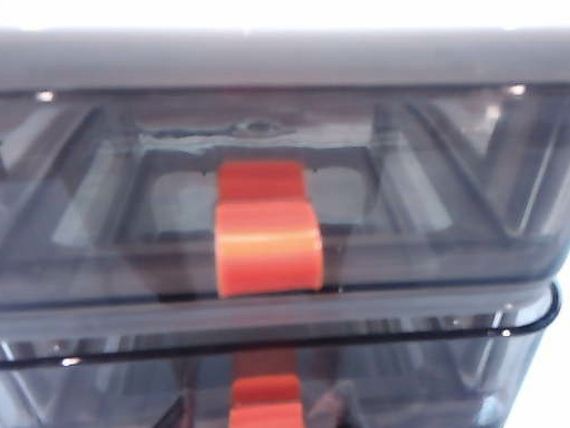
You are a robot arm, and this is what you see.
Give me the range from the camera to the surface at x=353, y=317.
~10.6 cm
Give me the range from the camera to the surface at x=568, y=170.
~9.4 cm
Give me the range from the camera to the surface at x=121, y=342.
~11.2 cm
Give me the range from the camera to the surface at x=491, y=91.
~8.5 cm
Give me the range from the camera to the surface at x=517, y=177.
~9.5 cm
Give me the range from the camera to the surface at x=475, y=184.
~9.6 cm
